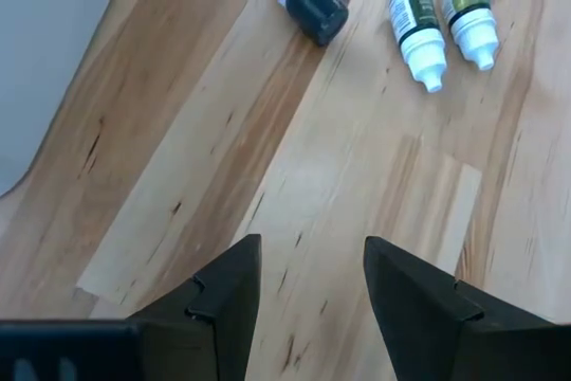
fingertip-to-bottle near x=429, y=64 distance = 0.103m.
